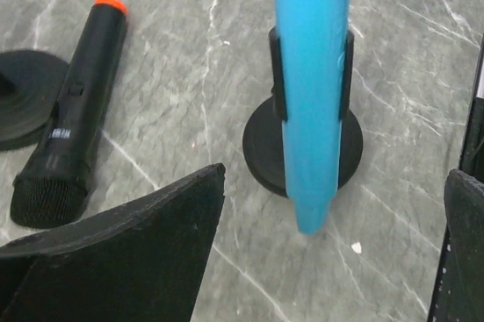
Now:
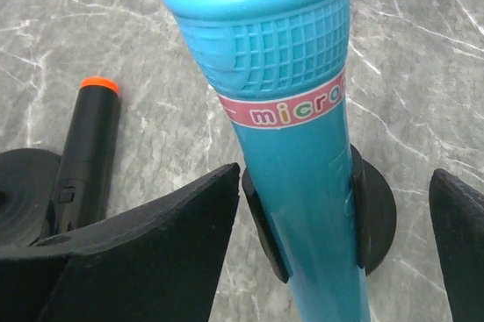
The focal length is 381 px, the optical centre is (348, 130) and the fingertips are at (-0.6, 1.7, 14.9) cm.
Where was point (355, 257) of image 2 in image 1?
[337, 110]
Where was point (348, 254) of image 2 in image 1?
[333, 106]
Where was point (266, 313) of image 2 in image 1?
[241, 212]
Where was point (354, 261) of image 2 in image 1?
[336, 113]
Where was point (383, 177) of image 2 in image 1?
[356, 119]
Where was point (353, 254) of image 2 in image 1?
[336, 107]
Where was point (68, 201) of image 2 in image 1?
[77, 94]
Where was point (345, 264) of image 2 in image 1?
[331, 113]
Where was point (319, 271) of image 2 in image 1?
[310, 113]
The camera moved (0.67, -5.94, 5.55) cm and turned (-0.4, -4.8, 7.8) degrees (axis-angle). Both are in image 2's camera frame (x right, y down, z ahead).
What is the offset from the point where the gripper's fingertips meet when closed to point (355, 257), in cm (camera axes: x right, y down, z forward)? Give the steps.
In image 1: (337, 110)
Lens distortion: small
With the camera's turn undone = (337, 110) rotated by (0.4, 4.8, -7.8) degrees = (366, 107)
Disparity in y = 107 - 257 = -150 px
Pixels from centre = 107 - 130 = -23 px
Depth = (focal length · move down - pixels from centre · move ahead) / disparity = (381 · (-5.94) - (-23) · 5.55) / (-150) = (-2263.14 - (-127.65)) / (-150) = -2135.49 / (-150) = 14.2 cm
Right of the camera = (x - centre x) · depth / focal length = (355 - 348) · 14.2 / 381 = 0.3 cm
Down from the camera = (y - centre y) · depth / focal length = (257 - 130) · 14.2 / 381 = 4.7 cm
Offset = (right, down, depth) - fingertips = (0.3, 4.7, 14.2) - (-0.6, 1.7, 14.9) = (0.9, 3.0, -0.7) cm
Between the fingers? maybe
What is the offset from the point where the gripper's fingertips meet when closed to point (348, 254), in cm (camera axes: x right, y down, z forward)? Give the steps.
In image 1: (333, 106)
Lens distortion: small
With the camera's turn undone = (333, 106) rotated by (0.4, 4.8, -7.8) degrees = (362, 103)
Disparity in y = 103 - 254 = -151 px
Pixels from centre = 103 - 130 = -27 px
Depth = (focal length · move down - pixels from centre · move ahead) / disparity = (381 · (-5.94) - (-27) · 5.55) / (-151) = (-2263.14 - (-149.85)) / (-151) = -2113.29 / (-151) = 14.0 cm
Right of the camera = (x - centre x) · depth / focal length = (348 - 348) · 14.0 / 381 = 0.0 cm
Down from the camera = (y - centre y) · depth / focal length = (254 - 130) · 14.0 / 381 = 4.6 cm
Offset = (right, down, depth) - fingertips = (0.0, 4.6, 14.0) - (-0.6, 1.7, 14.9) = (0.6, 2.9, -0.9) cm
Between the fingers? maybe
